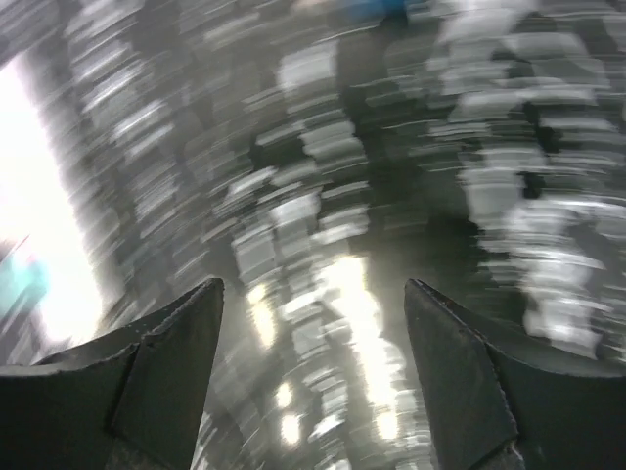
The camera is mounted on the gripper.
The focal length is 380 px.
Which of these two is further from the camera: the spot at <456, 69>, the spot at <154, 124>?
1. the spot at <154, 124>
2. the spot at <456, 69>
-> 1
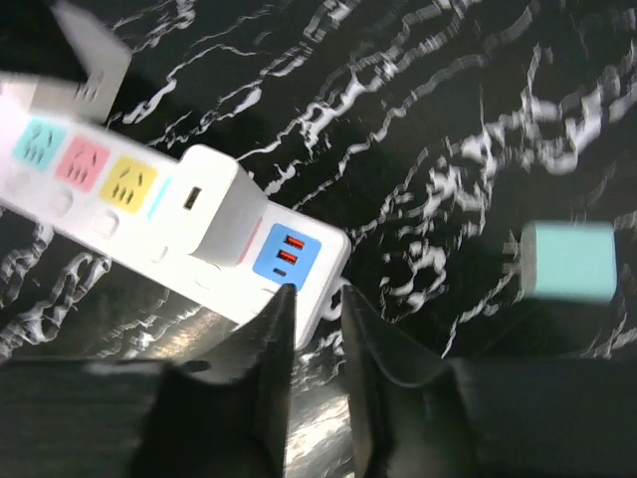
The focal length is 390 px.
Which of these two is further from the camera: the spot at <585, 84>, the spot at <176, 30>?
1. the spot at <585, 84>
2. the spot at <176, 30>
-> 2
